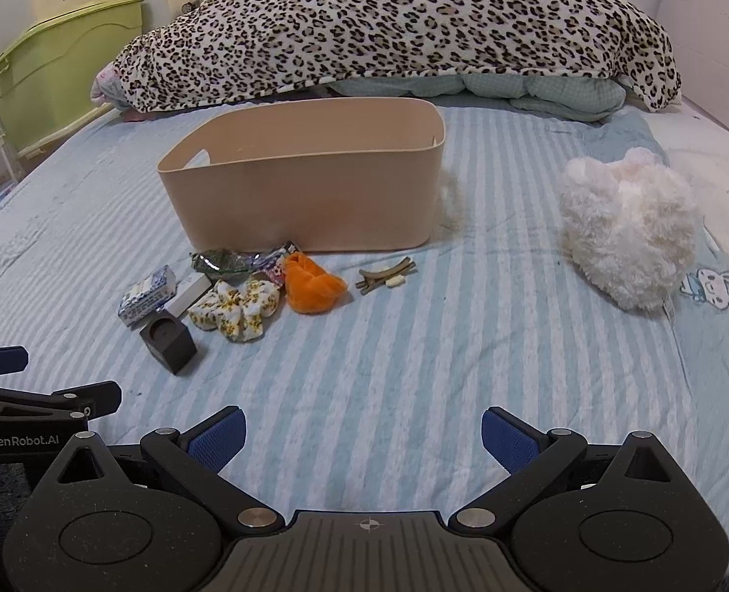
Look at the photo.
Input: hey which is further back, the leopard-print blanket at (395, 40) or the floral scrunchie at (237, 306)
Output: The leopard-print blanket.
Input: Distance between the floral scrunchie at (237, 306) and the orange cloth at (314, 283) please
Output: 7.0cm.
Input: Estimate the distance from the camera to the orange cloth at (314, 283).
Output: 31.8cm.
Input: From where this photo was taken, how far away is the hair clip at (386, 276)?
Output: 34.4cm.
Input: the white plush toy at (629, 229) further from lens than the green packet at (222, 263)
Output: Nope.
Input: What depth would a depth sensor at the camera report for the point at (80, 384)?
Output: 28.3cm.
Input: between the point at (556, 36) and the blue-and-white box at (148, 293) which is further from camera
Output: The point at (556, 36).
